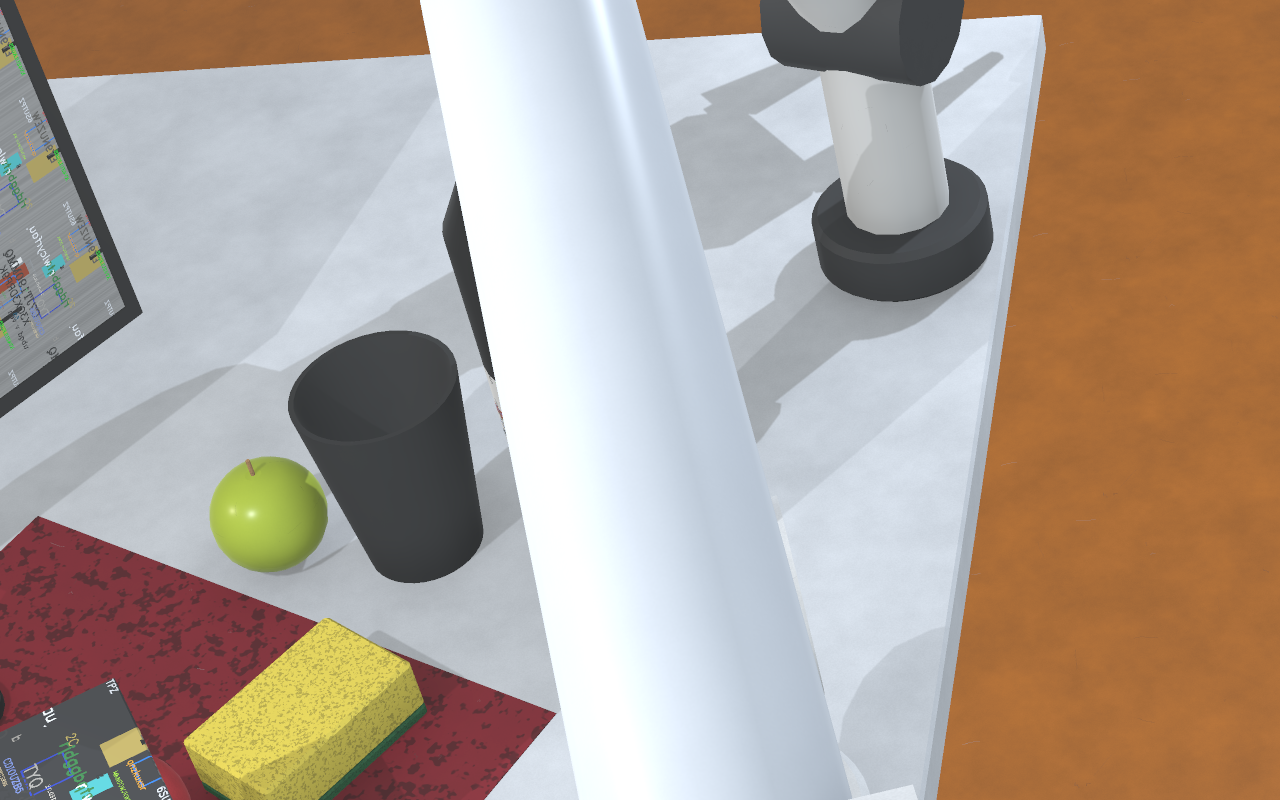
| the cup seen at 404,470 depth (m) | 1.39 |
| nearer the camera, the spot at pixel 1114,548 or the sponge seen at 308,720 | sponge seen at 308,720 |
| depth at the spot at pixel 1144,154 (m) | 2.86 |
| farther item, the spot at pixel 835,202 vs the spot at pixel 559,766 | spot at pixel 835,202 |
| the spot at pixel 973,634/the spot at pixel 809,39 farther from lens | spot at pixel 973,634 |
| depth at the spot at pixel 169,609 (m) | 1.48 |
